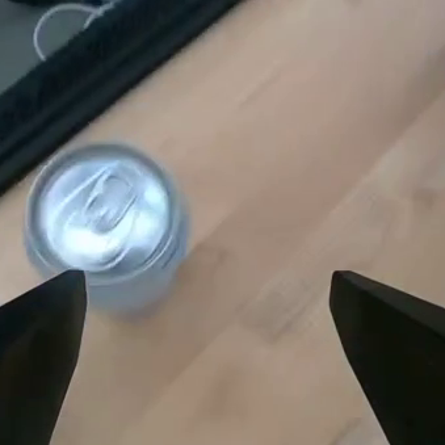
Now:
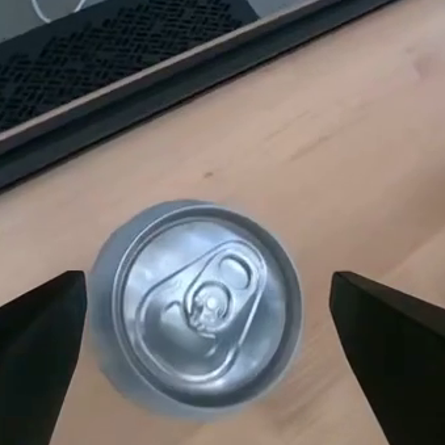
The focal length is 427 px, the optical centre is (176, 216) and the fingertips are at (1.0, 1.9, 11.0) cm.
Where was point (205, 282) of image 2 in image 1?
[95, 198]
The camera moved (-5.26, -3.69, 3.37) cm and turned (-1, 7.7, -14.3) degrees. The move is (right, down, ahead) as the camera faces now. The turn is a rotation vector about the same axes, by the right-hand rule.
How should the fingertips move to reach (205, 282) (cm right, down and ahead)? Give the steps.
In image 1: (95, 198)
Lens distortion: small
Without the rotation = (95, 198) rotated by (1, -7.7, 14.3) degrees = (42, 162)
Parallax in x = 42 - 205 = -163 px
Pixels from centre = 42 - 176 = -134 px
Depth = (focal length · move right - pixels from centre · move ahead) / parallax = (427 · (-5.26) - (-134) · 3.37) / (-163) = (-2246.02 - (-451.58)) / (-163) = -1794.44 / (-163) = 11.0 cm
Right of the camera = (x - centre x) · depth / focal length = (205 - 176) · 11.0 / 427 = 0.7 cm
Down from the camera = (y - centre y) · depth / focal length = (282 - 216) · 11.0 / 427 = 1.7 cm
From the fingertips = (right, down, depth) - fingertips = (0.7, 1.7, 11.0) - (1.0, 1.9, 11.0) = (-0.3, -0.2, 0.0) cm
Is that point where the fingertips would close? yes
